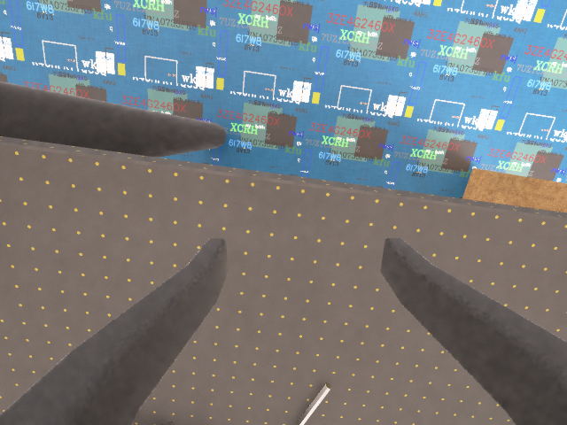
(1) 0.09 m forward along the gripper axis — would that still leave it short of the surface at column 416, row 416? Return a boolean.
Solution: False
(2) 0.07 m forward along the gripper axis — would that still leave it short of the driver bit? Return a boolean.
Solution: False
(3) 0.07 m forward along the gripper axis — would that still leave it short of the surface at column 42, row 300? Return a boolean.
Solution: False
(4) 0.062 m forward along the gripper axis — would that still leave it short of the surface at column 305, row 311? Return a boolean.
Solution: False
(5) To aim at the driver bit, where should the TCP go, across and up or down (m)?
Solution: 0.016 m right, 0.169 m down
